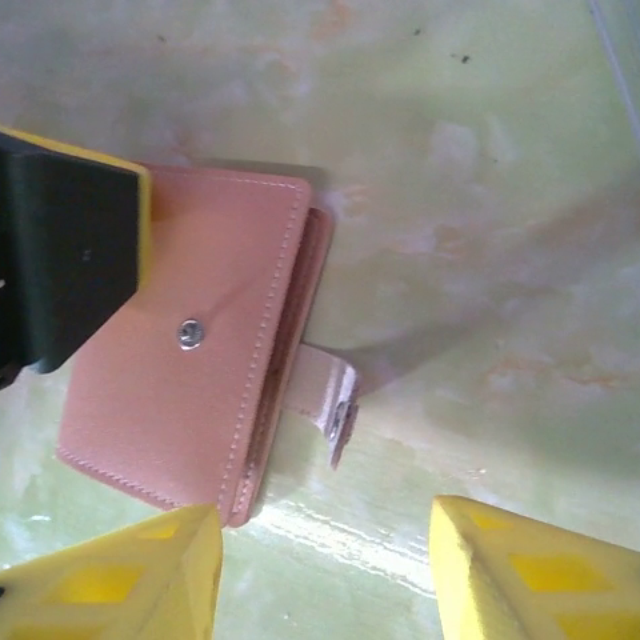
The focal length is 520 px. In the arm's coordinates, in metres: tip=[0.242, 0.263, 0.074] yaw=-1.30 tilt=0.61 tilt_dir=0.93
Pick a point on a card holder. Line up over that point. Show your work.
Card holder: at (182, 387)
Spot straight below the gripper: (407, 451)
Error right in the picture ≈ -0.066 m
Error up in the picture ≈ 0.019 m
Picture right, in the arm's axes = (cos(yaw), sin(yaw)) = (cos(-1.30), sin(-1.30)) = (0.267, -0.964)
Picture up, in the arm's axes = (-sin(yaw), cos(yaw)) = (0.964, 0.267)
Move = error right × picture right + error up × picture up = -0.066 × (0.267, -0.964) + 0.019 × (0.964, 0.267) = (0.001, 0.069) m
Target = tip + move = (0.242, 0.263) + (0.001, 0.069) = (0.243, 0.332) m
Length of the move = √(0.001² + 0.069²) = 0.069 m
Lined up to begin with (within 0.02 m)? 0.069 ≥ 0.02, so no
